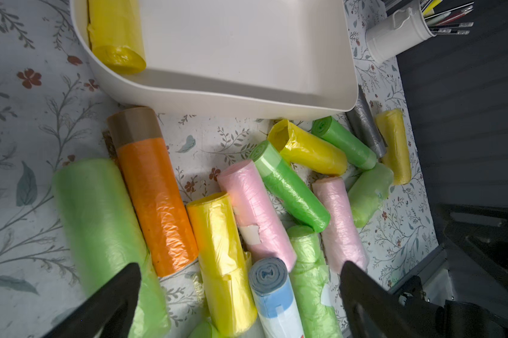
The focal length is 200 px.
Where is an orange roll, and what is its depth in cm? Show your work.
Pixel: (156, 202)
Edges: (127, 109), (180, 270)
Span in pixels = √((180 - 127)² + (270 - 109)²) = 169 px
Actual span ≈ 14.6 cm
Distance from the camera = focal length · actual span / span in pixels = 200 · 14.6 / 169 = 17.3 cm
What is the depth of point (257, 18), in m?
0.330
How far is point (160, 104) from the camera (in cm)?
19.7
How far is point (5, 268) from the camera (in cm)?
15.8
